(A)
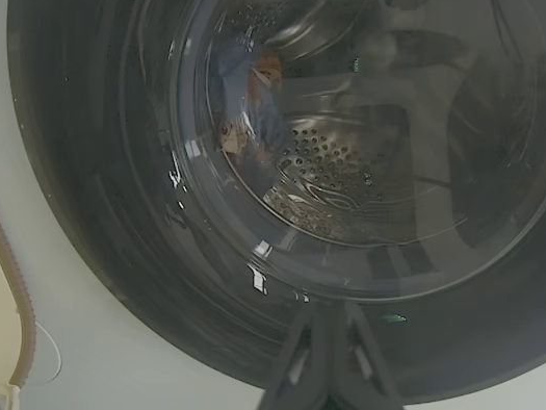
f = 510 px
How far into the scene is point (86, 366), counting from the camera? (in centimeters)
Close to 52.7 cm.
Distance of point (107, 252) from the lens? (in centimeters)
Close to 41.2 cm.
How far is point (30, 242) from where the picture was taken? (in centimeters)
Approximately 46.8 cm.
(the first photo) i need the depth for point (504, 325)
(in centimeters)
Looks like 37.5 cm.
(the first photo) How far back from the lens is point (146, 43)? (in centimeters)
35.6 cm, roughly.
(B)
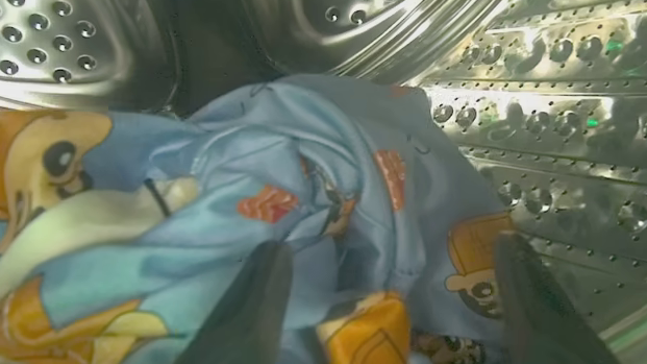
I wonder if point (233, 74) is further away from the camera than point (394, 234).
yes
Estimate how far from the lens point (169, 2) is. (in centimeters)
The depth is 27.3 cm.
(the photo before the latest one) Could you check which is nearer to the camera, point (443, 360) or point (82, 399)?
Point (443, 360), by the look of it.
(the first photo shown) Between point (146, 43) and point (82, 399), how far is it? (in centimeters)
Around 38.6 cm.
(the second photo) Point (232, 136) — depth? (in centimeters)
It's about 17.3 cm away.
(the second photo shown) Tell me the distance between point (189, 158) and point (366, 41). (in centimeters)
About 15.8 cm.
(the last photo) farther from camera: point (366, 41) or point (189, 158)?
I think point (366, 41).
